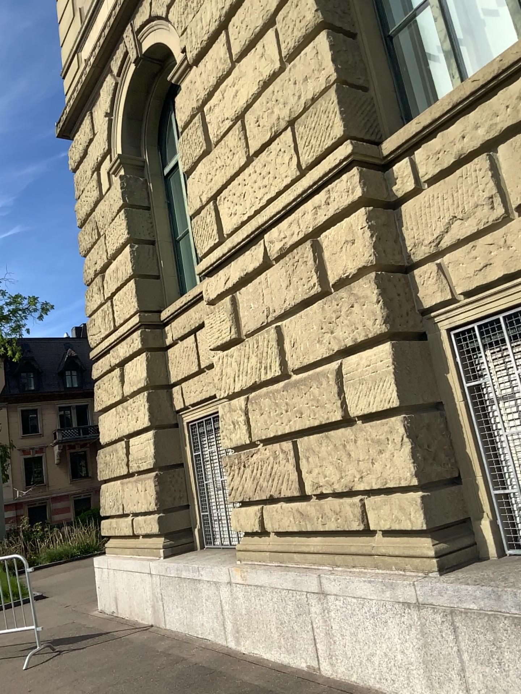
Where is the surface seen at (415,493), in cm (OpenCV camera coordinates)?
(102, 101, 379)

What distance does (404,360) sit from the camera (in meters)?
3.97

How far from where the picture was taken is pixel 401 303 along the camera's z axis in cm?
404

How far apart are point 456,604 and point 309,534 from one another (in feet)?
4.62

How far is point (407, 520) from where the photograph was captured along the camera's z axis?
3.79 m

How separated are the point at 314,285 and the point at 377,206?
30.1 inches

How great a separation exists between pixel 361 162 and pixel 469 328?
1.49 metres

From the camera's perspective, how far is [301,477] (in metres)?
4.63

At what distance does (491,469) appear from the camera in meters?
3.84

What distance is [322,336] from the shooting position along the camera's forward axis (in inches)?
176

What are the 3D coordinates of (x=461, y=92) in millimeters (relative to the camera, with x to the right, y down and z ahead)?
(1334, -1635, 3822)

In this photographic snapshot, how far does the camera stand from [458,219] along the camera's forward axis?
12.6ft

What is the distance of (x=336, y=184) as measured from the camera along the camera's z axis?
14.9ft

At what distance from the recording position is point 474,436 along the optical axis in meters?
3.92

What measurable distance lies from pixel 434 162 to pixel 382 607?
3010 mm

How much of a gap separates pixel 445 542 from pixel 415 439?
662 mm

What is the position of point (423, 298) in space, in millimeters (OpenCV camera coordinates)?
(1169, -295, 4125)
